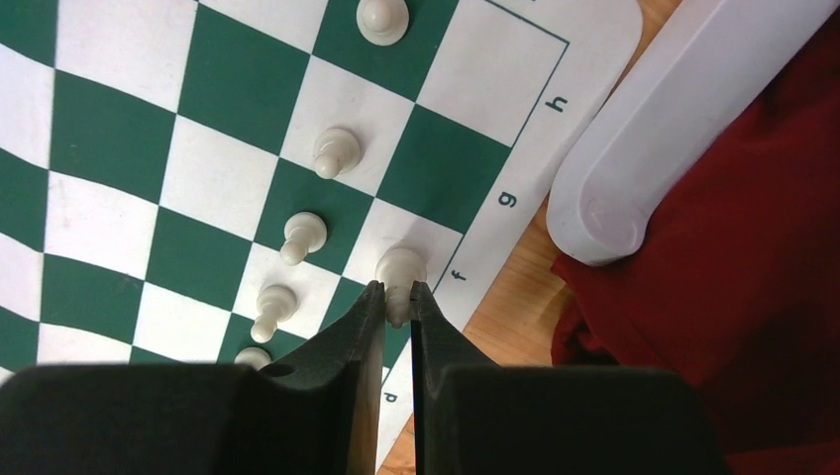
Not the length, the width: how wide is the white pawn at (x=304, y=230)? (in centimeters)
1.9cm

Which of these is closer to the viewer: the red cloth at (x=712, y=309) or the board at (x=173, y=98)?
The red cloth

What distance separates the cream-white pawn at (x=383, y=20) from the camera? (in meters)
0.128m

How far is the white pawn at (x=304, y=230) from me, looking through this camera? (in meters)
0.157m

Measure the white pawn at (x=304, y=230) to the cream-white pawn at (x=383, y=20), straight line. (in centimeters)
7.6cm

